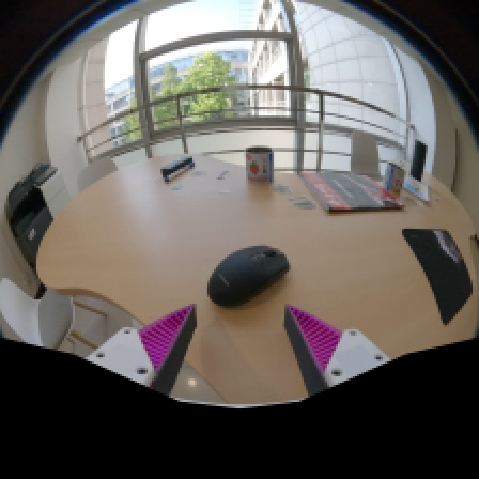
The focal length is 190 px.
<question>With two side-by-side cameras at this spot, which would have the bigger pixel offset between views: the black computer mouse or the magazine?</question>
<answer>the black computer mouse</answer>
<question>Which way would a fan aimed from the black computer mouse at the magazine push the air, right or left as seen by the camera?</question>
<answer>right</answer>
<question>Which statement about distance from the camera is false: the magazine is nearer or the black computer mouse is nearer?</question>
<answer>the magazine is nearer</answer>
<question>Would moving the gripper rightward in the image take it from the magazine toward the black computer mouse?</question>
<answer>no</answer>
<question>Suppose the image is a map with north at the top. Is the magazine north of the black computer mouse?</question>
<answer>yes</answer>
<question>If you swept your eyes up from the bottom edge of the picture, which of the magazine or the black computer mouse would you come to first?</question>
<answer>the black computer mouse</answer>
